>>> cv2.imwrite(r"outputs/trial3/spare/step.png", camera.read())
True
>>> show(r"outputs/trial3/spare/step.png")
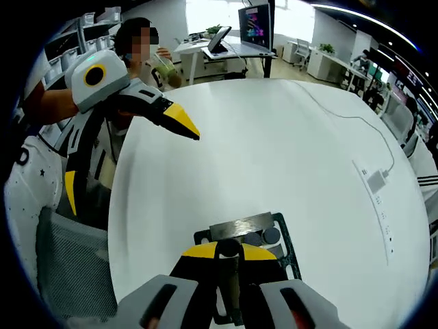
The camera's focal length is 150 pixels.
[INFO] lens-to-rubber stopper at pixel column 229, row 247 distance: 11.7 centimeters
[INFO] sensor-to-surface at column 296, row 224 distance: 20.1 centimeters
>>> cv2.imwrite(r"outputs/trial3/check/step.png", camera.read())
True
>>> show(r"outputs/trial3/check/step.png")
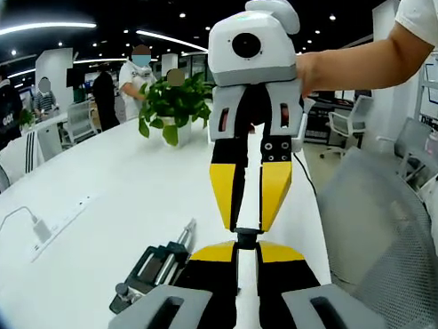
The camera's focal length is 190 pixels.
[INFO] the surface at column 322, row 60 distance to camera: 19.6 centimeters
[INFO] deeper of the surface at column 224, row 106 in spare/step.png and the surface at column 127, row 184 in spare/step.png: the surface at column 224, row 106 in spare/step.png
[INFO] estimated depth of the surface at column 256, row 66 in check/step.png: 13.6 centimeters
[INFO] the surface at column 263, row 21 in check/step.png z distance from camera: 10.7 centimeters
